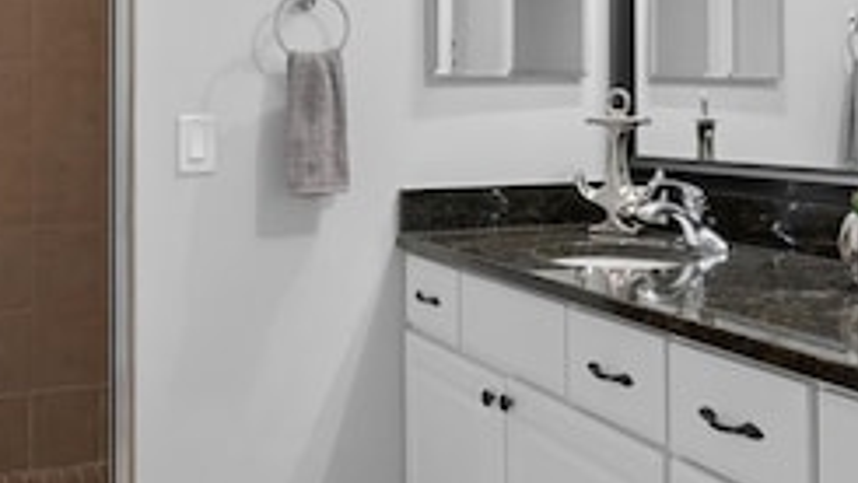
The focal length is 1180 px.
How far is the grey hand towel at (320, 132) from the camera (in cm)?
252.5
